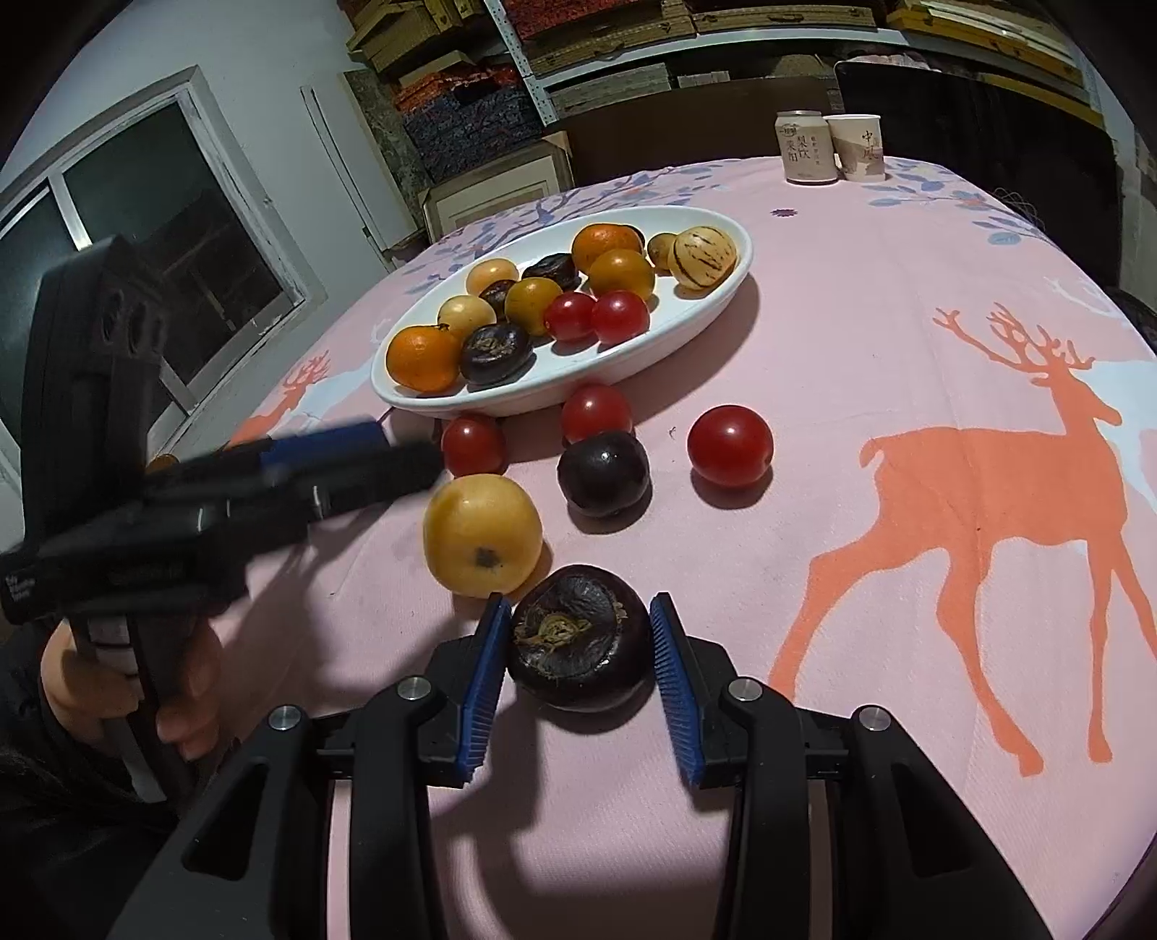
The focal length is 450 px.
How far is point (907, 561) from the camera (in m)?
0.109
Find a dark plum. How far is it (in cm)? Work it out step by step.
Position in the image: (603, 474)
Endpoints: (561, 491), (648, 458)
Size in the image = sqrt((648 - 561)^2 + (491 - 458)^2) = 93 px
Physical size ≈ 3.2 cm
Depth = focal length * physical size / size in the image = 450 * 3.2 / 93 = 15.5 cm
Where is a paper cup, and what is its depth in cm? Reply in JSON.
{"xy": [856, 156], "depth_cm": 31.8}
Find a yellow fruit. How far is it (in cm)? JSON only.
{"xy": [481, 536], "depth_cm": 13.4}
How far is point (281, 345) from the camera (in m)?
1.154
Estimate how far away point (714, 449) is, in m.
0.140
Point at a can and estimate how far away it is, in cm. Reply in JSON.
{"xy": [802, 156], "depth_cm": 34.1}
